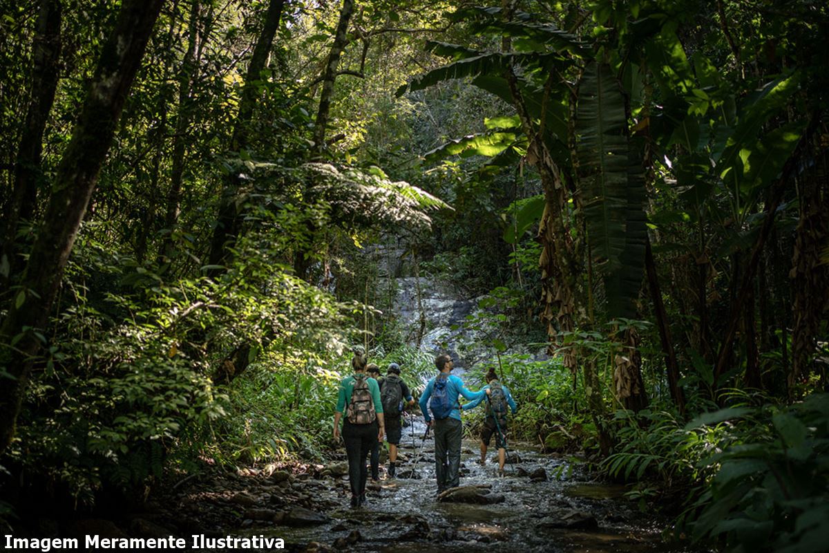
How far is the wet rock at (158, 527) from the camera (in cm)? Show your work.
Edge pixels: (130, 526), (170, 529)
Physical size ~ 32.8 cm
Size in the image = sqrt((170 - 130)**2 + (529 - 526)**2) = 40 px
Focal length ~ 610 px
Depth = focal length * physical size / size in the image = 610 * 32.8 / 40 = 500.2 cm
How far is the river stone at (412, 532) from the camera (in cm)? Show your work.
Edge pixels: (398, 537), (430, 530)
Physical size ~ 29.6 cm
Size in the image = sqrt((430 - 398)**2 + (537 - 530)**2) = 33 px
Depth = focal length * physical size / size in the image = 610 * 29.6 / 33 = 547.2 cm
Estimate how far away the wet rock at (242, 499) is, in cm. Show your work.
Edge pixels: (232, 494), (257, 504)
Physical size ~ 29.0 cm
Size in the image = sqrt((257 - 232)**2 + (504 - 494)**2) = 27 px
Depth = focal length * physical size / size in the image = 610 * 29.0 / 27 = 655.2 cm
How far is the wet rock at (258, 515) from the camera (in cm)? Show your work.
Edge pixels: (244, 512), (275, 515)
Physical size ~ 30.9 cm
Size in the image = sqrt((275 - 244)**2 + (515 - 512)**2) = 31 px
Depth = focal length * physical size / size in the image = 610 * 30.9 / 31 = 608.0 cm
